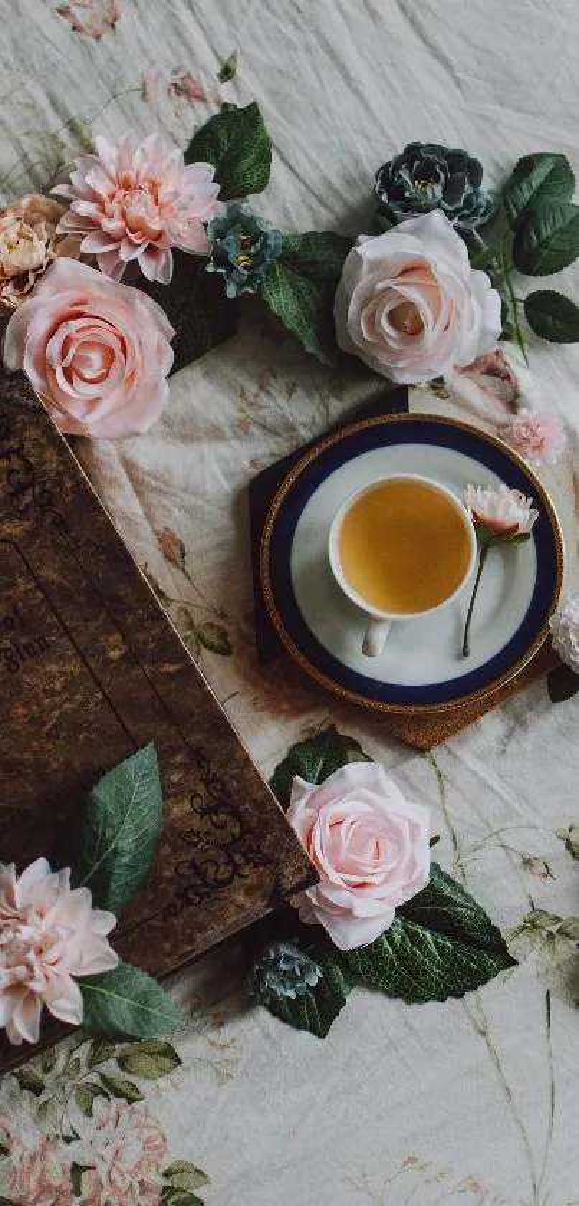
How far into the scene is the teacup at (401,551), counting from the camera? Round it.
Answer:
37 inches
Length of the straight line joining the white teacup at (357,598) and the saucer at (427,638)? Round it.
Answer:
2 inches
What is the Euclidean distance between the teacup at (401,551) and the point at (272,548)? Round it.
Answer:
3 inches
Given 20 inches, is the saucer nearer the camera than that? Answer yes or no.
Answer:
no
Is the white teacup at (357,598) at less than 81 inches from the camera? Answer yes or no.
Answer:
yes
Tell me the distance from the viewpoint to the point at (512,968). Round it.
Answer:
37 inches
